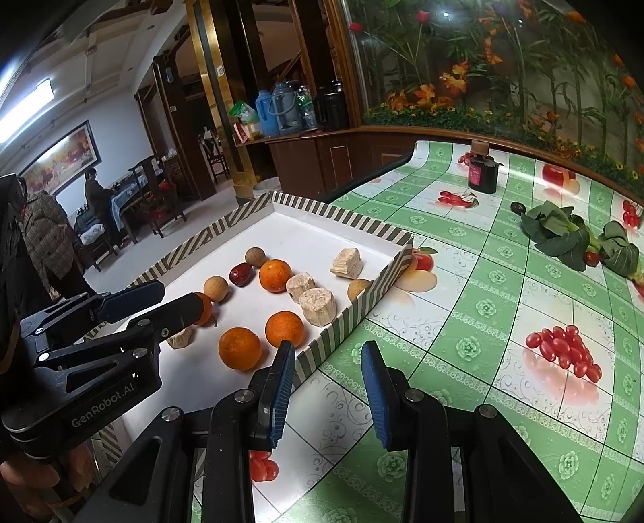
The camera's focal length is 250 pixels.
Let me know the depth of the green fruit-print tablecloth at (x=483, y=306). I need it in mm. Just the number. 189
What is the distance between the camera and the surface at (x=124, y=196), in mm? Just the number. 2364
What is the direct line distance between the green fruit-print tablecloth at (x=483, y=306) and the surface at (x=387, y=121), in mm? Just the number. 1280
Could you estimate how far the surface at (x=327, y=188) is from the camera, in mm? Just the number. 1439
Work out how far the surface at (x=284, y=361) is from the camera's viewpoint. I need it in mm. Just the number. 100
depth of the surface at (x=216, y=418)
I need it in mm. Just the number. 64
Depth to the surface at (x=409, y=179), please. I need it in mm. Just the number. 422
